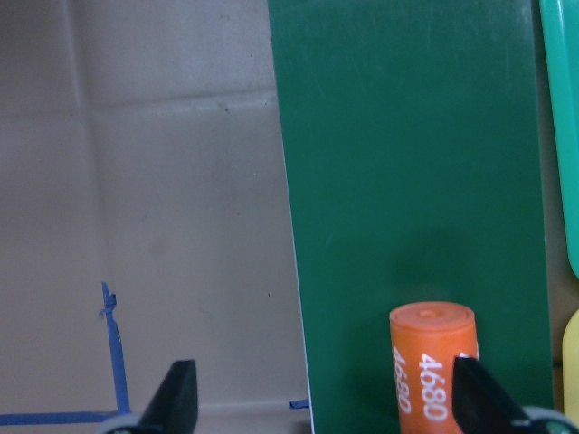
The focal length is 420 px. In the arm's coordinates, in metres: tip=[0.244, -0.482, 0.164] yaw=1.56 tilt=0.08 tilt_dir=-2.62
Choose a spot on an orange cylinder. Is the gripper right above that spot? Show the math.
Orange cylinder: at (432, 332)
Going straight down, the gripper lands at: (318, 309)
Gap right in the image: about 0.053 m
Gap up in the image: about 0.002 m
Image right, in the arm's axes = (cos(yaw), sin(yaw)) = (cos(1.56), sin(1.56)) = (0.011, 1.000)
Image up, in the arm's axes = (-sin(yaw), cos(yaw)) = (-1.000, 0.011)
Move = gap right * image right + gap up * image up = 0.053 * (0.011, 1.000) + 0.002 * (-1.000, 0.011) = (-0.001, 0.053) m
Goal = tip + move = (0.244, -0.482) + (-0.001, 0.053) = (0.243, -0.429) m
Distance to move = sqrt((-0.001)^2 + 0.053^2) = 0.053 m
Lined up (within 0.02 m)? 0.053 >= 0.02, so no
